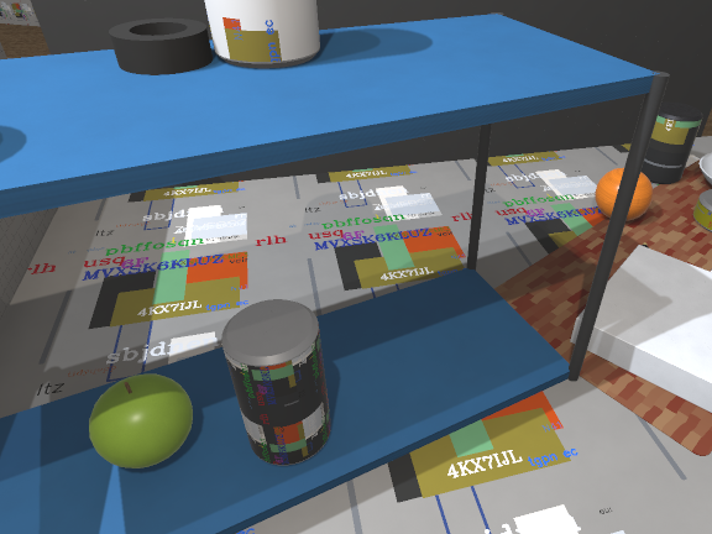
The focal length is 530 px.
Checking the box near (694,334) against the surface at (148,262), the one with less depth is the box near (694,334).
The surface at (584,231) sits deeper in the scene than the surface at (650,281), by 14.5 cm.
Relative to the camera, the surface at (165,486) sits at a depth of 42.9 cm.
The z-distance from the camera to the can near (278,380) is 37.1 cm.
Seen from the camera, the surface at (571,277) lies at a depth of 61.7 cm.
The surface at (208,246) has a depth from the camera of 70.7 cm.
